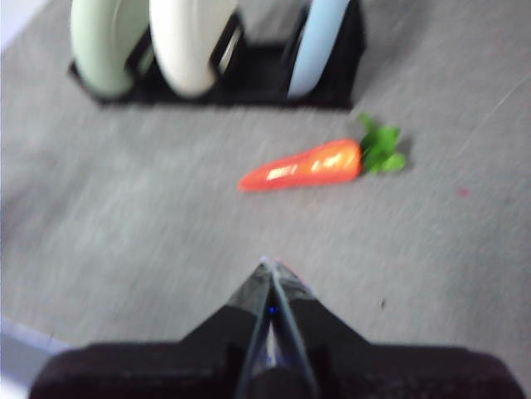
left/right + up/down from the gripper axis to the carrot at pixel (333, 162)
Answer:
Right by 6.2 cm; down by 3.0 cm
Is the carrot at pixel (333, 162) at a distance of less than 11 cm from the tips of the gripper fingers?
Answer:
Nope
